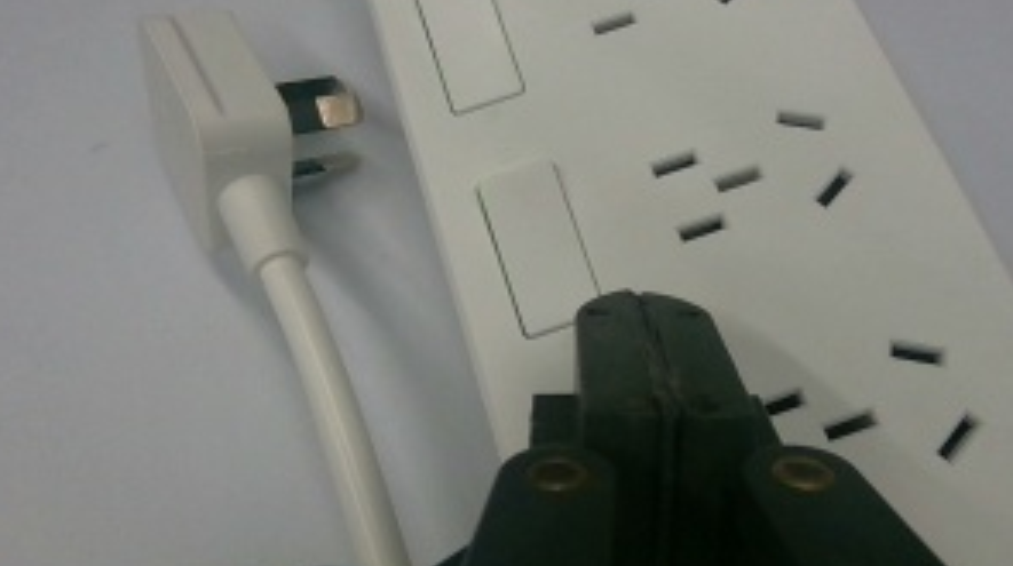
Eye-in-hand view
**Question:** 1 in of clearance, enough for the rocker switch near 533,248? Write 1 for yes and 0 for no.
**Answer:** 1

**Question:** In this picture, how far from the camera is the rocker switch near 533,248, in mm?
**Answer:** 125 mm

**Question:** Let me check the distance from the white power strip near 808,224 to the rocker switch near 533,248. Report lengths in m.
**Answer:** 0.045 m

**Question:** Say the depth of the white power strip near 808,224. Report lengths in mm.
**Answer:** 122 mm

